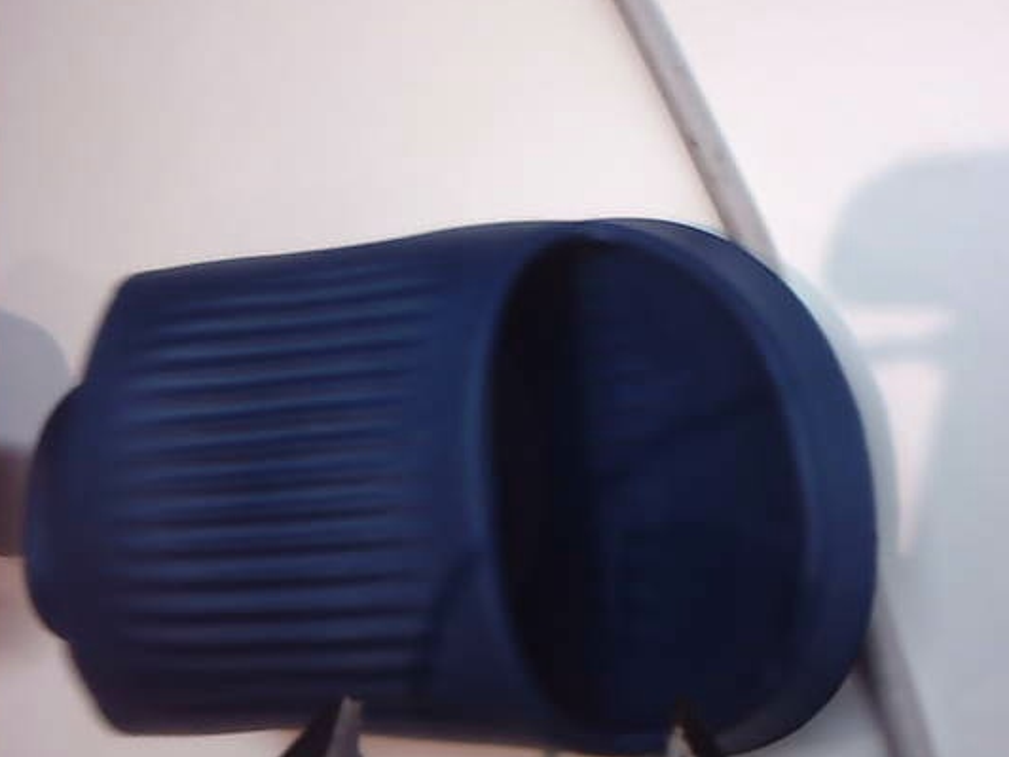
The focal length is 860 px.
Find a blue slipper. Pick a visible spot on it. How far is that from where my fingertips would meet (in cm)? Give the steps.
Where the fingertips would meet: pixel (514, 718), depth ≈ 9.6 cm
Blue slipper: pixel (645, 446), depth ≈ 17.1 cm
Forward = object depth − fingertip depth = 17.1 − 9.6 = 7.5 cm
Right of the fingertips ≈ 1.9 cm
Down from the fingertips ≈ -2.4 cm
Distance = √(forward² + right² + down²) = √(7.5² + 1.9² + (-2.4)²) = 8.1 cm
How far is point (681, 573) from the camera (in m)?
0.165
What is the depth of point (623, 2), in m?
0.204
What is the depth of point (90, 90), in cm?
35.6
